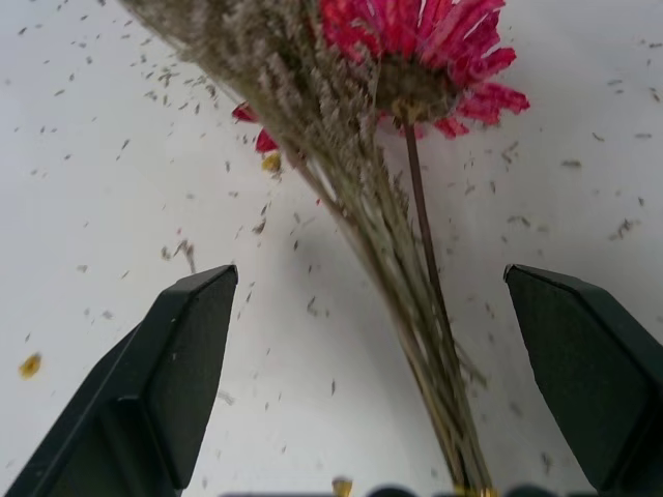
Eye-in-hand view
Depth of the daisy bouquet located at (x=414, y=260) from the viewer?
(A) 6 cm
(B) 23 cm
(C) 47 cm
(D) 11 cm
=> (D)
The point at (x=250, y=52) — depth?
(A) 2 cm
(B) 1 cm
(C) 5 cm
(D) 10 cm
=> (D)
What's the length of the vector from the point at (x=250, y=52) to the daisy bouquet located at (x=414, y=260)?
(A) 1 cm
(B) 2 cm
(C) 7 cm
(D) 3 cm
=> (C)
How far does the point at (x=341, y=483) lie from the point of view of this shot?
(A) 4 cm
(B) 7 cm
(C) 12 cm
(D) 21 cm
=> (C)
